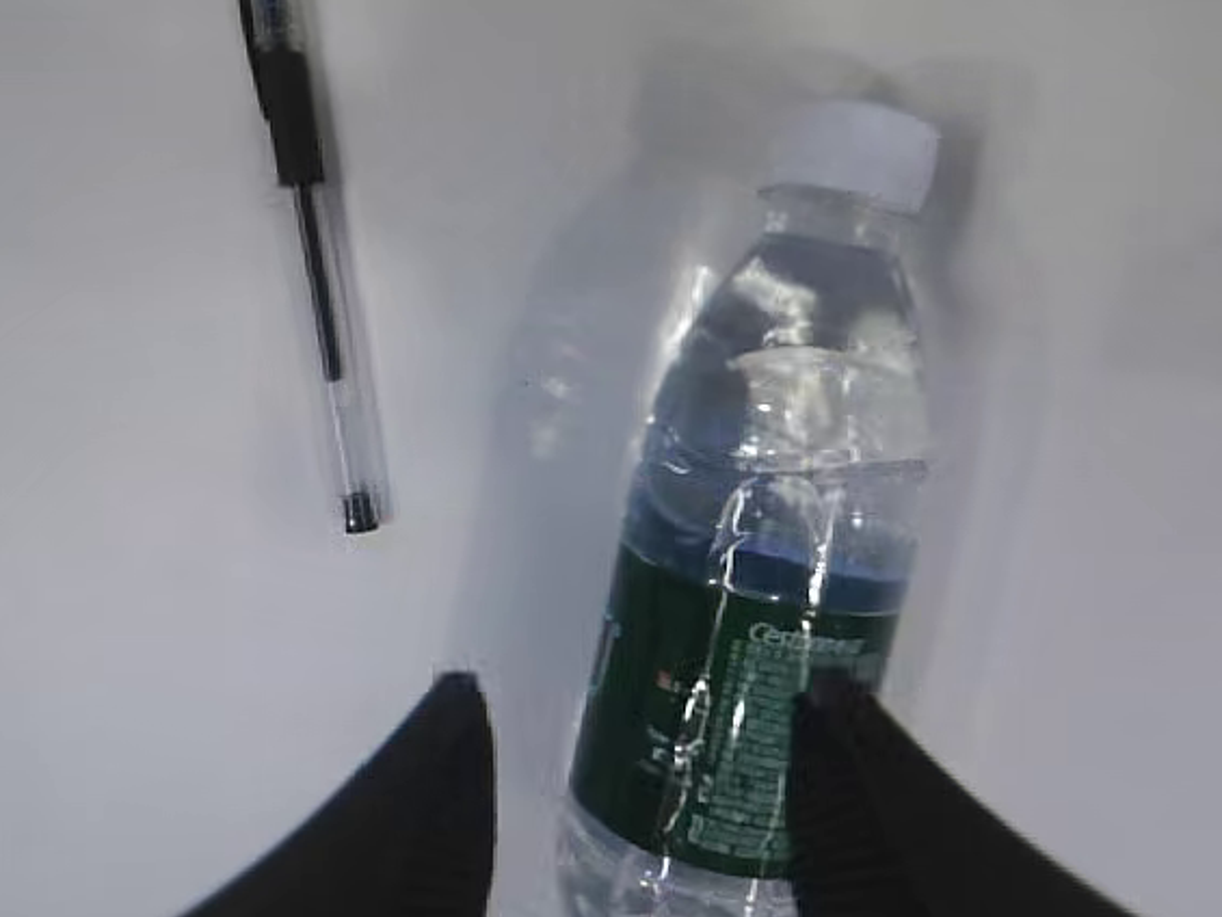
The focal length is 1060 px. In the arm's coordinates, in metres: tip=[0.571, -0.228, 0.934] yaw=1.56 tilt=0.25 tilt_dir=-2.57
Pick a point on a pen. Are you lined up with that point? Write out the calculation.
Pen: at (267, 44)
Going straight down, the gripper lands at: (685, 520)
Error right in the image ≈ -0.100 m
Error up in the image ≈ 0.094 m
Image right, in the arm's axes = (cos(yaw), sin(yaw)) = (cos(1.56), sin(1.56)) = (0.011, 1.000)
Image up, in the arm's axes = (-sin(yaw), cos(yaw)) = (-1.000, 0.011)
Move = error right · image right + error up · image up = -0.100 · (0.011, 1.000) + 0.094 · (-1.000, 0.011) = (-0.095, -0.099) m
New position = tip + move = (0.571, -0.228) + (-0.095, -0.099) = (0.476, -0.327) m
Length of the move = √((-0.095)² + (-0.099)²) = 0.137 m
Lined up (within 0.02 m)? 0.137 ≥ 0.02, so no
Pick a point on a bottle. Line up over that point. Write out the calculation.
Bottle: at (766, 535)
Going straight down, the gripper lands at: (685, 520)
Error right in the image ≈ 0.015 m
Error up in the image ≈ -0.002 m
Image right, in the arm's axes = (cos(yaw), sin(yaw)) = (cos(1.56), sin(1.56)) = (0.011, 1.000)
Image up, in the arm's axes = (-sin(yaw), cos(yaw)) = (-1.000, 0.011)
Move = error right · image right + error up · image up = 0.015 · (0.011, 1.000) + (-0.002) · (-1.000, 0.011) = (0.002, 0.015) m
New position = tip + move = (0.571, -0.228) + (0.002, 0.015) = (0.573, -0.213) m
Length of the move = √(0.002² + 0.015²) = 0.015 m
Lined up before the move (within 0.02 m)? 0.015 < 0.02, so yes
